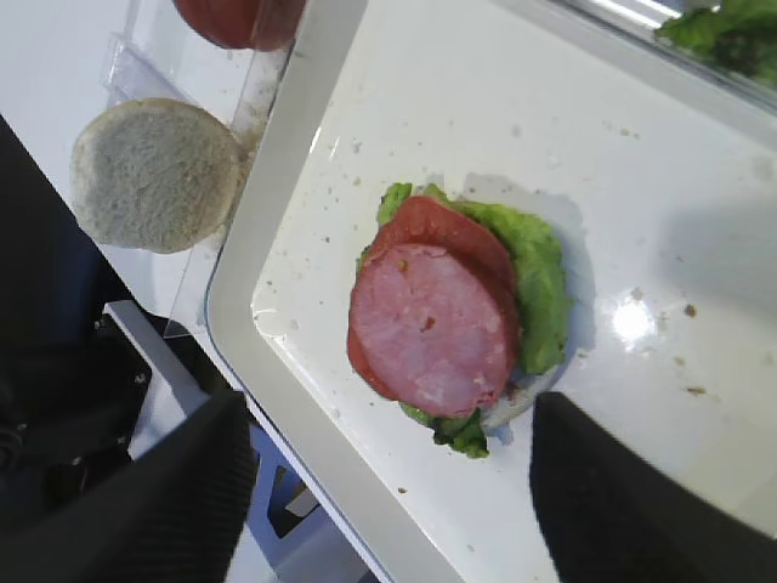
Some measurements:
Exceeds 14cm in width: the meat patty at [432, 333]? Return JSON. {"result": false}
Work out how far the meat patty at [432, 333] is from the camera's viewpoint. Report lengths in centimeters. No need to be exact. Return JSON. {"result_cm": 21}
